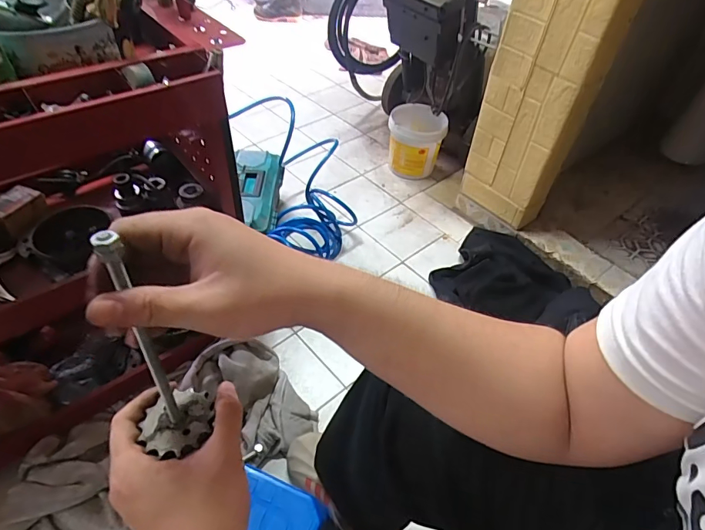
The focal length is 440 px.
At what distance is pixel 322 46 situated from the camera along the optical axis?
98.84 inches

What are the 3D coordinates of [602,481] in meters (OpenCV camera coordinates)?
(0.197, 0.170, 0.343)

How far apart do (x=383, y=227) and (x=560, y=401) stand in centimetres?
116.7

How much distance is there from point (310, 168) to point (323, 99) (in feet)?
2.243

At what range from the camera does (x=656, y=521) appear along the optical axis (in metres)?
0.328

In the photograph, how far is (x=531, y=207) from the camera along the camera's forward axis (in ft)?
4.318

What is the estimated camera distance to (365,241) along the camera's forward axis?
4.630 feet

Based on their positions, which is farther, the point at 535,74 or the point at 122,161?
the point at 535,74

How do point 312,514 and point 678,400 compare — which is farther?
point 312,514

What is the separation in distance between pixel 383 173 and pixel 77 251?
1125 mm

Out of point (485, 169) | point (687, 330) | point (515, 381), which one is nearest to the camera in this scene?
point (687, 330)

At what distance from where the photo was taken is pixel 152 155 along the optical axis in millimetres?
1001

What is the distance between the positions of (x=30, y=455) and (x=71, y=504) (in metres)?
0.125

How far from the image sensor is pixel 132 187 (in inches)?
33.58

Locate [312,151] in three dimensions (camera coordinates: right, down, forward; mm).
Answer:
(-151, -426, 1645)

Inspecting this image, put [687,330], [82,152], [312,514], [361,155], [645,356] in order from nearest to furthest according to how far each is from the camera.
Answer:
[687,330] → [645,356] → [312,514] → [82,152] → [361,155]

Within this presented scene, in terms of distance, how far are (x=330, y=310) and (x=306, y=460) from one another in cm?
68.4

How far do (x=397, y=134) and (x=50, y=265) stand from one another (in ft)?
3.762

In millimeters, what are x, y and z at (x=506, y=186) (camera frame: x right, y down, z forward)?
(473, -242, 1345)

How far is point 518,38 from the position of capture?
112.1 centimetres

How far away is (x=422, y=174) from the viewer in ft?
5.591

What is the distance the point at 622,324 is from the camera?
0.289 metres

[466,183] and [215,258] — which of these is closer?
[215,258]
